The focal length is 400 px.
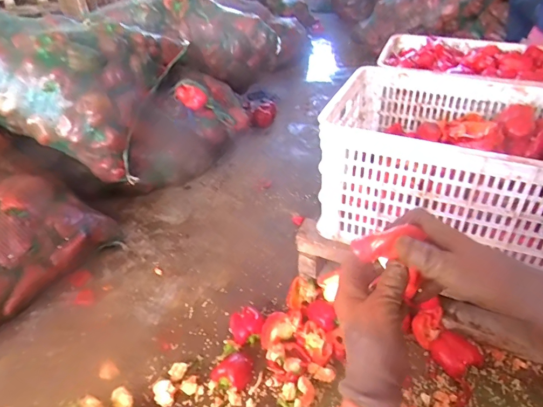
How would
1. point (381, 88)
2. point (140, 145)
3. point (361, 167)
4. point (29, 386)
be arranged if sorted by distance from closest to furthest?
point (361, 167) → point (29, 386) → point (381, 88) → point (140, 145)

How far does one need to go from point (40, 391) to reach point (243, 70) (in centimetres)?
120.6

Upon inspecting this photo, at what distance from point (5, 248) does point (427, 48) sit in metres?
1.19

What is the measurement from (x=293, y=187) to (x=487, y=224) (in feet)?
2.54

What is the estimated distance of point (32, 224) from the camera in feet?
3.36

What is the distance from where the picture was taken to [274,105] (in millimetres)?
1876

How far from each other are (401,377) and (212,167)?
4.036 feet

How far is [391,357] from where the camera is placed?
341 mm

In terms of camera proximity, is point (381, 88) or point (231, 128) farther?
point (231, 128)

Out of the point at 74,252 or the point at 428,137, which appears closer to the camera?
the point at 428,137

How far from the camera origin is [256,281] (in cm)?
105.6

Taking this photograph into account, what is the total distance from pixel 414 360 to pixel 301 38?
7.976 feet

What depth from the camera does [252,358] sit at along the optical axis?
33.83 inches

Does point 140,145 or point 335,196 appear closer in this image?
point 335,196

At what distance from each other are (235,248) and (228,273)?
102mm

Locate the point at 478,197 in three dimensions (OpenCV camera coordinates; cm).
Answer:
(37.8, -1.2, 70.4)

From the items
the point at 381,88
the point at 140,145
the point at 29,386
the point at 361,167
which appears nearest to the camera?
the point at 361,167

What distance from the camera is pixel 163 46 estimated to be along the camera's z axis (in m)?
1.32

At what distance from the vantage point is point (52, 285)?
107.2 centimetres

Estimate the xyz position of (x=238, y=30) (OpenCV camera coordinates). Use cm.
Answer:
(-11.7, -62.7, 147.1)

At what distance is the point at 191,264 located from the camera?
1.13 metres

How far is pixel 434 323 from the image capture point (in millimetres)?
866

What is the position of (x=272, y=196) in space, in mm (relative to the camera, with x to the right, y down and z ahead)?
(4, -24, 1372)
